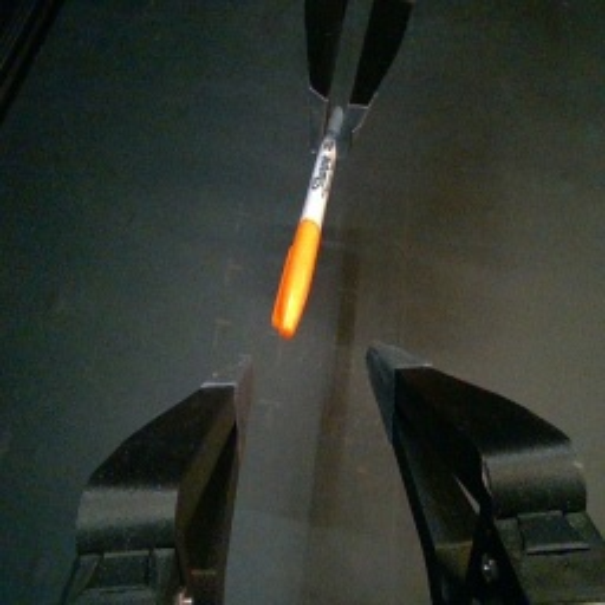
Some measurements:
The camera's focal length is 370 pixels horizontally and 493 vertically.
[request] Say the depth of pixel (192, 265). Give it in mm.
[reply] Approximately 277 millimeters.
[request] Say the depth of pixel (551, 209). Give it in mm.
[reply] Approximately 289 millimeters.
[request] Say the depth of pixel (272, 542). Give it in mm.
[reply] Approximately 223 millimeters.
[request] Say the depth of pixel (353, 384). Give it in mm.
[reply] Approximately 250 millimeters.
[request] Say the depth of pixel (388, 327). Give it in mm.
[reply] Approximately 261 millimeters.
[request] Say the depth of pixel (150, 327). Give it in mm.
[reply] Approximately 262 millimeters.
